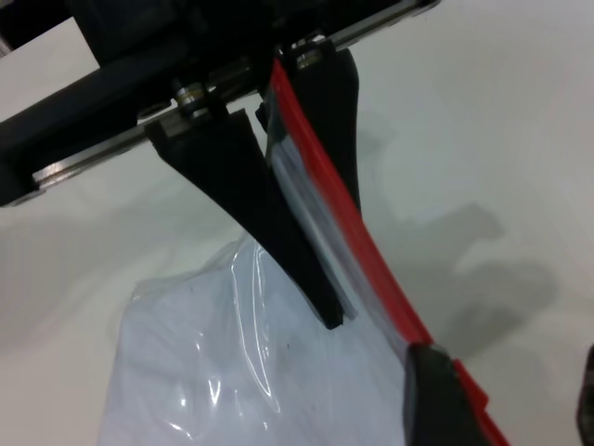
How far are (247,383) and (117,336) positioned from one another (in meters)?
0.091

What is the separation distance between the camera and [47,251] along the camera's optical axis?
0.384 meters

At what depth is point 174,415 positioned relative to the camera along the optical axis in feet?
0.900

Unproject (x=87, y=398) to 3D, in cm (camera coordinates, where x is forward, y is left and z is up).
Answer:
(30.1, 10.8, -9.0)

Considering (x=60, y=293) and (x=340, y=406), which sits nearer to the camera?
(x=340, y=406)

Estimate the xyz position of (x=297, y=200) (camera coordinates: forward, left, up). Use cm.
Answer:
(16.1, -0.2, 0.8)

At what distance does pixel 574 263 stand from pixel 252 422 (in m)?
0.162

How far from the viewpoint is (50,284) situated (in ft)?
1.191

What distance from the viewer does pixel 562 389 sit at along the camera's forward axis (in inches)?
8.82

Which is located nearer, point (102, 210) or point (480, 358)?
point (480, 358)

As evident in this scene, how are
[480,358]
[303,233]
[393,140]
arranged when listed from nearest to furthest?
1. [303,233]
2. [480,358]
3. [393,140]

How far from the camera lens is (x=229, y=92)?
0.518 feet

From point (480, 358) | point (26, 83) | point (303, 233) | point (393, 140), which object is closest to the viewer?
point (303, 233)

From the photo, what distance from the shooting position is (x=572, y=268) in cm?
25.5

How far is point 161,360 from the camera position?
296mm

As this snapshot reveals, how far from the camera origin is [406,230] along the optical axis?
0.978 ft

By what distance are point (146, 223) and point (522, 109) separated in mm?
238

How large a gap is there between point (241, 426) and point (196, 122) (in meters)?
0.160

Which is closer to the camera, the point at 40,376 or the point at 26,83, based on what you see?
the point at 40,376

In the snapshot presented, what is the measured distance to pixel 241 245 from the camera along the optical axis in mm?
324

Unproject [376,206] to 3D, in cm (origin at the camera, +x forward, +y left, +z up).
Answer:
(31.4, -4.7, 1.2)

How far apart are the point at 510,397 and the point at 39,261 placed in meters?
0.301

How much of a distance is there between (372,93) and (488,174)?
0.344 feet
